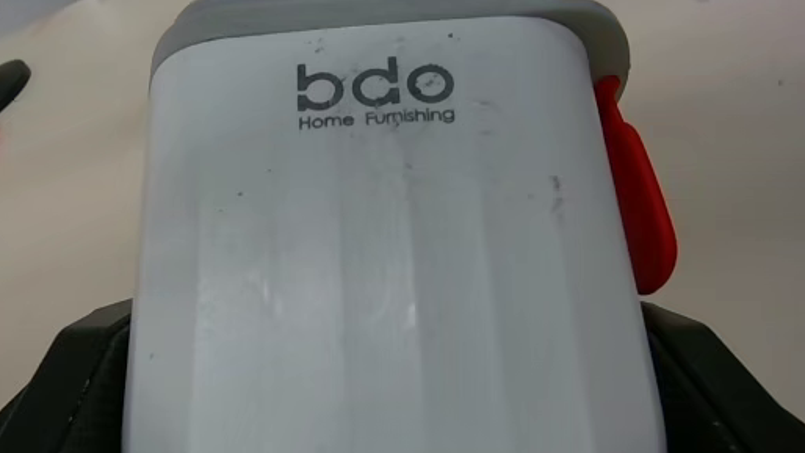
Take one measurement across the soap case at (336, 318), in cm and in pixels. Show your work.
Real size ≈ 5.8 cm
Edge pixels: (132, 331), (638, 301)
Size in pixels = √((638 - 132)² + (331 - 301)²) = 507 px
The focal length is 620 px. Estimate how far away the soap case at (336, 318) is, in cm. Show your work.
Distance = focal length · real size / size in pixels = 620 · 5.8 / 507 = 7.1 cm
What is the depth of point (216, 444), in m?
0.063
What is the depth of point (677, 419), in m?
0.068
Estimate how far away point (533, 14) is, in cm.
8.1
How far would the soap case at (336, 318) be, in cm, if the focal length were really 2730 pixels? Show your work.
Distance = focal length · real size / size in pixels = 2730 · 5.8 / 507 = 31.2 cm
